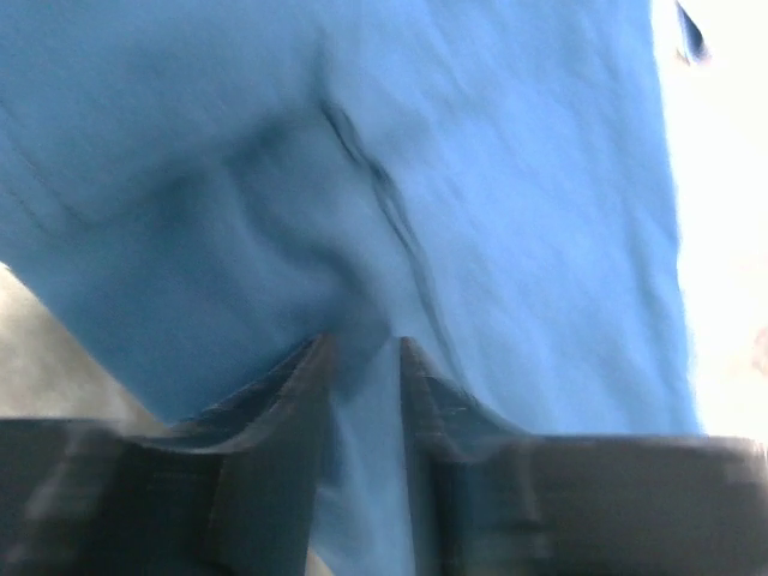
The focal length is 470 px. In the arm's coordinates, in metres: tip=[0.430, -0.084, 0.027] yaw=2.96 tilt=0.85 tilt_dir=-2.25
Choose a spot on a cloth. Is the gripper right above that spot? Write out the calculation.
Cloth: pixel (244, 179)
Spot straight below the gripper: (357, 343)
Error right in the image ≈ -0.035 m
Error up in the image ≈ 0.051 m
Image right, in the arm's axes = (cos(yaw), sin(yaw)) = (cos(2.96), sin(2.96)) = (-0.984, 0.181)
Image up, in the arm's axes = (-sin(yaw), cos(yaw)) = (-0.181, -0.984)
Move = error right * image right + error up * image up = -0.035 * (-0.984, 0.181) + 0.051 * (-0.181, -0.984) = (0.025, -0.057) m
New position = tip + move = (0.430, -0.084) + (0.025, -0.057) = (0.455, -0.141) m
Length of the move = sqrt(0.025^2 + (-0.057)^2) = 0.062 m
Lined up (within 0.02 m)? 0.062 >= 0.02, so no
